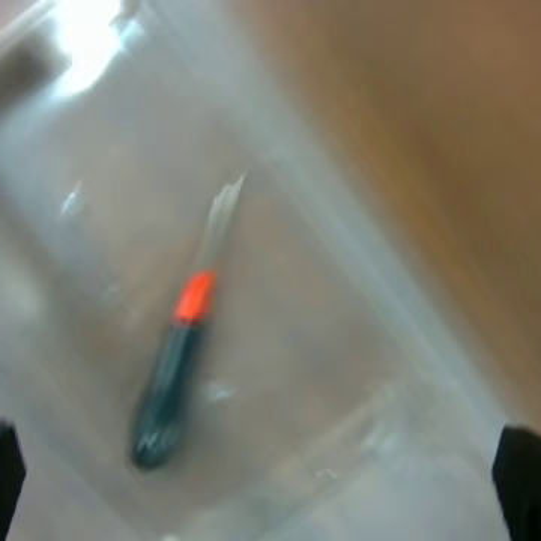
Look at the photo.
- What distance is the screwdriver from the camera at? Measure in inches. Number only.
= 9.8
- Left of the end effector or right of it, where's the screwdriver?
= left
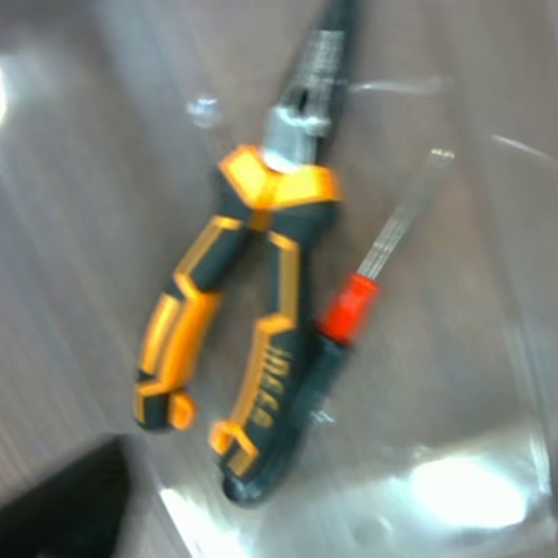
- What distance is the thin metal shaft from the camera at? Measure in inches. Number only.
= 6.9
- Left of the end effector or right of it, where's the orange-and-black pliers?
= left
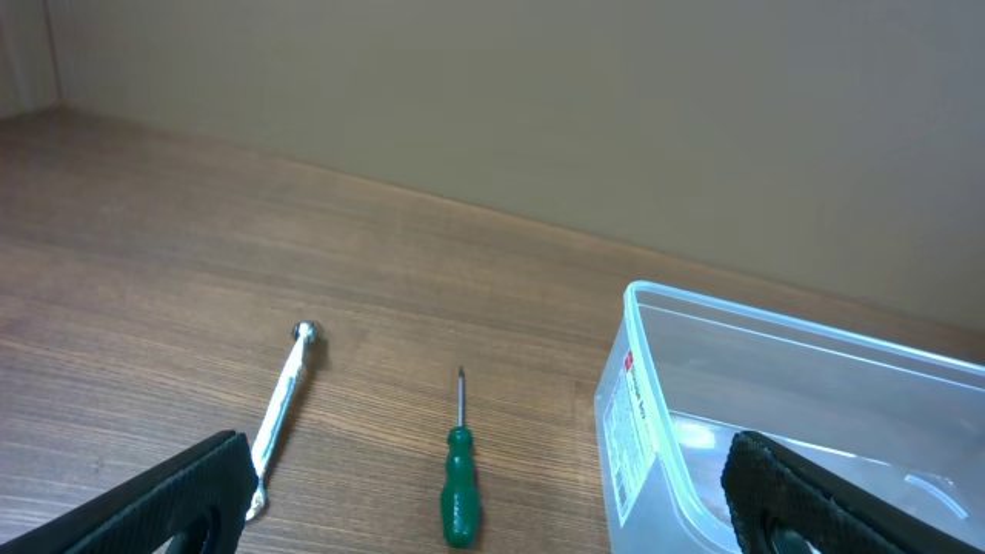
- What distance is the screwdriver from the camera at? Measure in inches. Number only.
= 10.3
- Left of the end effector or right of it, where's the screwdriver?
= left
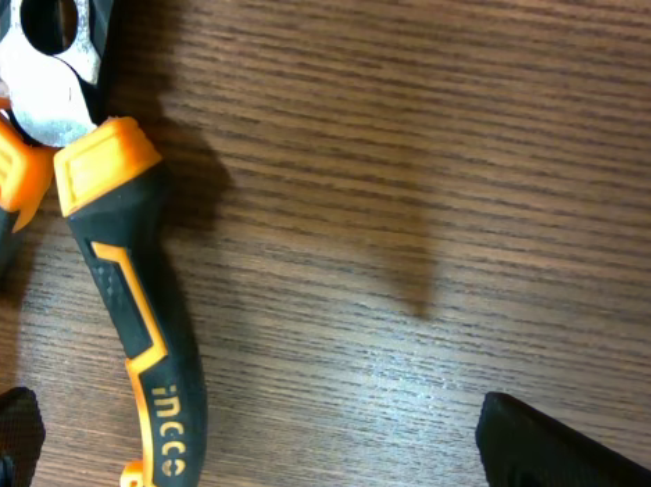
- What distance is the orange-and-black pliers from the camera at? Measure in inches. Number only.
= 3.3
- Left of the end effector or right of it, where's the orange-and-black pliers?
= left
